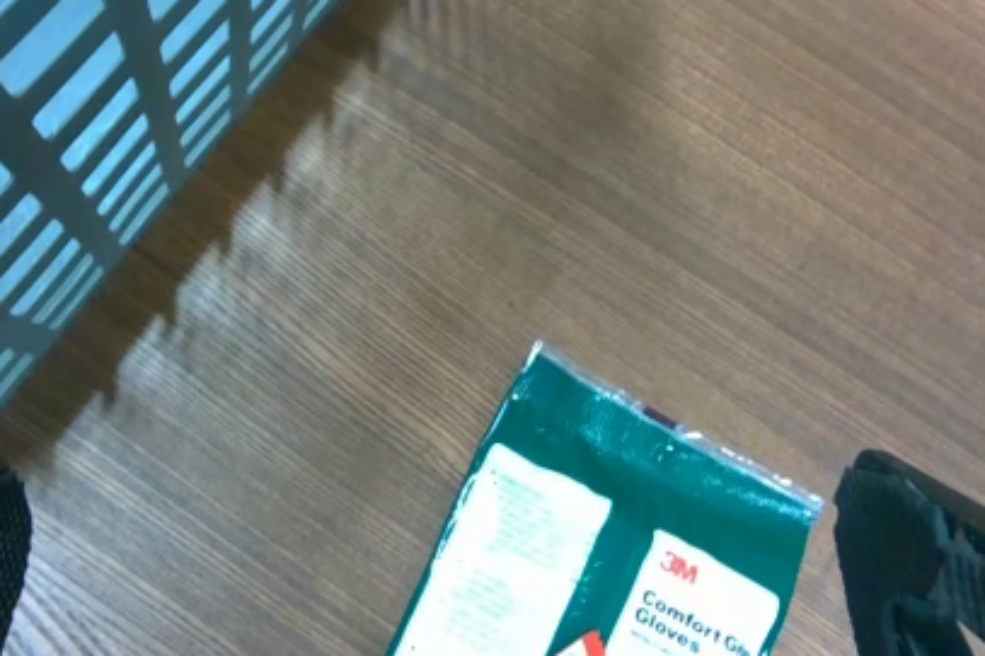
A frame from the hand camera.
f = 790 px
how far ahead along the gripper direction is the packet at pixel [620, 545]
14.6cm.
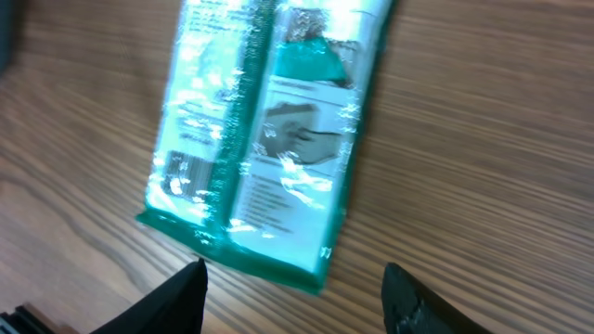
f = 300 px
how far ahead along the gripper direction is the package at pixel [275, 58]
11.4cm.
